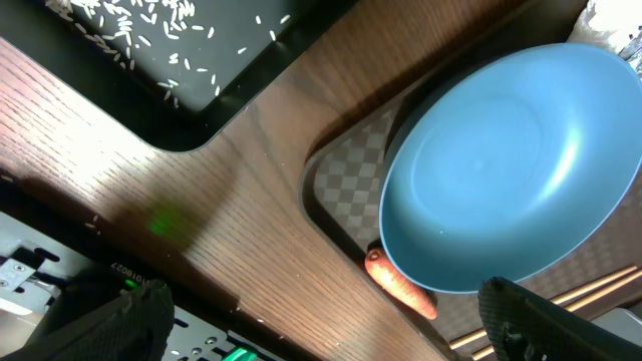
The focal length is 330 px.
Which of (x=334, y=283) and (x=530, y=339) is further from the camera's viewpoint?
(x=334, y=283)

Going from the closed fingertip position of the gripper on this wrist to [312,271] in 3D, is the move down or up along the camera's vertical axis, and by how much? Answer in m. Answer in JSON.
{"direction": "down", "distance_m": 0.050}

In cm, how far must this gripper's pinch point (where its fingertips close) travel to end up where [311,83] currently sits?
15.6

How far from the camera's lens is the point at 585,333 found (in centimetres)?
6.2

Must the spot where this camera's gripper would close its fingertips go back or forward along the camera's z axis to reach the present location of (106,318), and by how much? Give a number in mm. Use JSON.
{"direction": "back", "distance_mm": 23}

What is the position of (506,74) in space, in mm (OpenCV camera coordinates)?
(124, -73, 220)

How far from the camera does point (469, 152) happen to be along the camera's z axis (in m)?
0.260

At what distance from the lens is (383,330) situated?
37.3 cm

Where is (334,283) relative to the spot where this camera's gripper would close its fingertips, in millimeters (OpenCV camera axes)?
(12, 66, 222)

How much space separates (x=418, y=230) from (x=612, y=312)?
366 millimetres

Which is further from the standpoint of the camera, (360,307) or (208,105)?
(360,307)

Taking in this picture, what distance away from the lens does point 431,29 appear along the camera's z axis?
0.213 meters

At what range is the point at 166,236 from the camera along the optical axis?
255 mm

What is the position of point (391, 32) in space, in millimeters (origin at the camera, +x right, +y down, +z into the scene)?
(44, -96, 209)

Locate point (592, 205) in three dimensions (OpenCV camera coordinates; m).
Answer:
(0.217, 0.019, 0.260)

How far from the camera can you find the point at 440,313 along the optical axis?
1.217 ft

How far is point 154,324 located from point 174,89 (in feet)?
0.501

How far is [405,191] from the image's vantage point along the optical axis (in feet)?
0.862

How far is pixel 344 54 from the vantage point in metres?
0.210

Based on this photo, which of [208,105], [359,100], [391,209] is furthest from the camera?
[391,209]

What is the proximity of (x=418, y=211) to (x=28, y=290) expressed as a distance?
0.296 m

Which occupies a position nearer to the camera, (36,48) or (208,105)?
(36,48)

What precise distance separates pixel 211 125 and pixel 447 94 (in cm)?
14.8

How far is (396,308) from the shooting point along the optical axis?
0.335 meters

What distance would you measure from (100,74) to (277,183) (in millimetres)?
128

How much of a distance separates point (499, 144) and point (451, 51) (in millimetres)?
89

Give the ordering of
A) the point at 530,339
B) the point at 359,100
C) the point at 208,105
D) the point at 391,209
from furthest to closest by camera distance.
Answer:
the point at 391,209 → the point at 359,100 → the point at 208,105 → the point at 530,339
